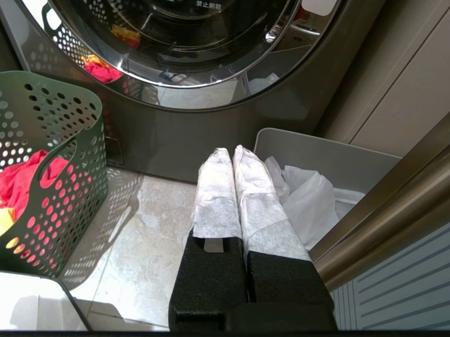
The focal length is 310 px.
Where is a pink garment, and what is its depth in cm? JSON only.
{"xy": [106, 74], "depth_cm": 60.1}
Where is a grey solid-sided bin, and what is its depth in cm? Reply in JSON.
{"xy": [354, 166], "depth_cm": 67.4}
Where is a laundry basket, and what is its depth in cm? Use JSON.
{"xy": [25, 113], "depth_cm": 72.2}
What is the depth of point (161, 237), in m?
0.788
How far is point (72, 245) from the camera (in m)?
0.713
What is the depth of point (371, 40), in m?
0.515
